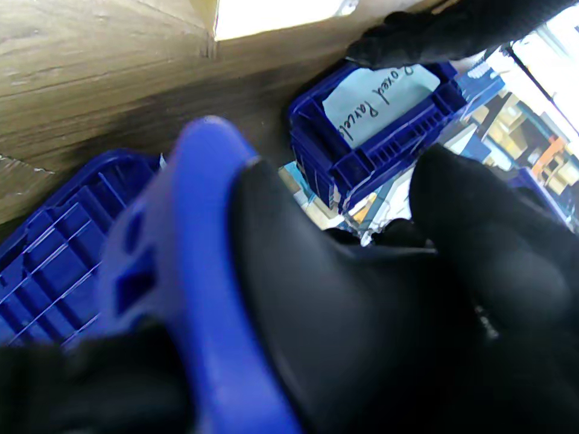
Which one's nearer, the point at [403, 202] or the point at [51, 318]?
The point at [51, 318], I think.
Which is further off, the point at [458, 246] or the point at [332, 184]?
The point at [332, 184] is further.
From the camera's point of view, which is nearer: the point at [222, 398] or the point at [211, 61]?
The point at [222, 398] is nearer the lens.
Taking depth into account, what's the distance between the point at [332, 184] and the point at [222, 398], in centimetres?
I'd say 40.2 centimeters.
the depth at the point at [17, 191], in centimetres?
Depth: 27.6 centimeters.
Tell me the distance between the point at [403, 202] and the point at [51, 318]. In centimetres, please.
Looks like 66.1 centimeters.
